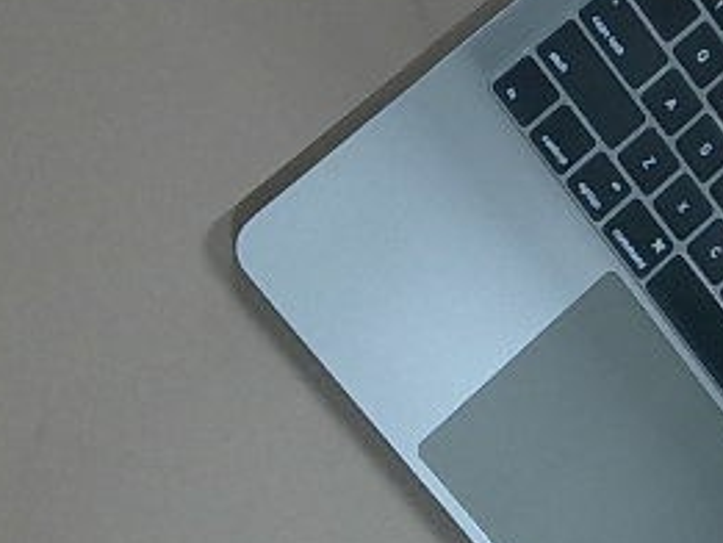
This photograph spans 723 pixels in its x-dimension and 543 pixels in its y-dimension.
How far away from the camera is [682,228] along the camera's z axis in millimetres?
411

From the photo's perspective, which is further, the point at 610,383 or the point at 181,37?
the point at 610,383

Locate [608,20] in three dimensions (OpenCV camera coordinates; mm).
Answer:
(78, -80, 403)

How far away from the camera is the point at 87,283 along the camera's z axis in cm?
37.3

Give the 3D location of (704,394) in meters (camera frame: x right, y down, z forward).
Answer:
(0.113, 0.041, 0.416)

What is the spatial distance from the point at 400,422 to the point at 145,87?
4.88 inches

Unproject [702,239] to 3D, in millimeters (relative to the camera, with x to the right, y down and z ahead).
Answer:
(111, -10, 413)

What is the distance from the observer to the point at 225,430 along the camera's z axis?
0.384 meters

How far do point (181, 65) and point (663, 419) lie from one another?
0.188 meters

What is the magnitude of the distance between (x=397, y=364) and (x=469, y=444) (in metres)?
0.034

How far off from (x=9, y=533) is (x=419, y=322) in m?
0.129

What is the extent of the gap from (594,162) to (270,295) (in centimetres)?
11.1

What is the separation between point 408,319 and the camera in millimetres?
392

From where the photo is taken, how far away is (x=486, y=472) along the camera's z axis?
400 mm

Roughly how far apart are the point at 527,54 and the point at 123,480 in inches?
6.91

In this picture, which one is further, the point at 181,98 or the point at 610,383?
the point at 610,383

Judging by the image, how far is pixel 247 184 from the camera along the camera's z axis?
0.382 m

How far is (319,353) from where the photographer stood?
0.386m

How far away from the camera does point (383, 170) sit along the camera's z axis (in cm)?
38.9

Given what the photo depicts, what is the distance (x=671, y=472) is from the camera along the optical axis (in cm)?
41.4
